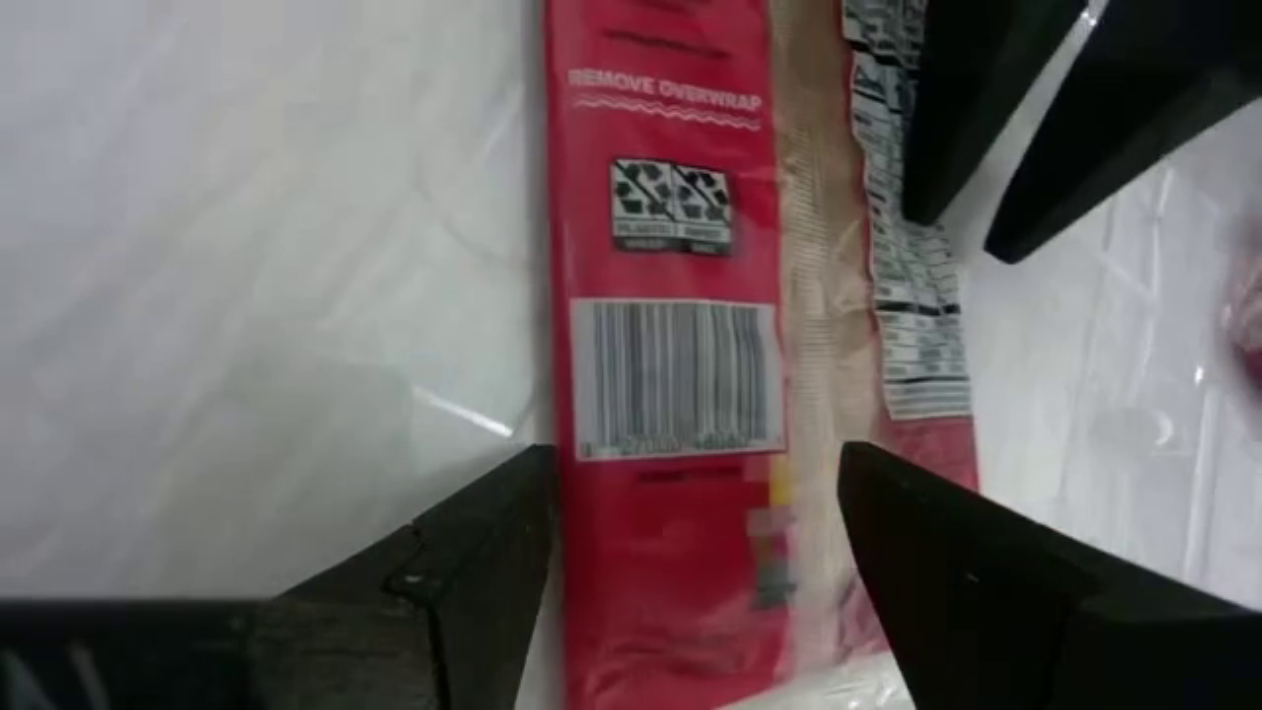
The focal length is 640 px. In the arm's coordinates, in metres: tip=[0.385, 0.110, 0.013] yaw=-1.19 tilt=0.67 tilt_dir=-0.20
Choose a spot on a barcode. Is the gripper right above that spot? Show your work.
Barcode: pixel (677, 357)
Spot straight below the gripper: (681, 467)
Offset right in the image ≈ -0.002 m
Offset up in the image ≈ 0.020 m
Image right, in the arm's axes = (cos(yaw), sin(yaw)) = (cos(-1.19), sin(-1.19)) = (0.372, -0.928)
Image up, in the arm's axes = (-sin(yaw), cos(yaw)) = (0.928, 0.372)
Move = offset right × image right + offset up × image up = -0.002 × (0.372, -0.928) + 0.020 × (0.928, 0.372) = (0.018, 0.009) m
Target = tip + move = (0.385, 0.110) + (0.018, 0.009) = (0.403, 0.119) m
Length of the move = √(0.018² + 0.009²) = 0.02012 m
Lined up (within 0.02 m)? 0.02012 ≥ 0.02, so no
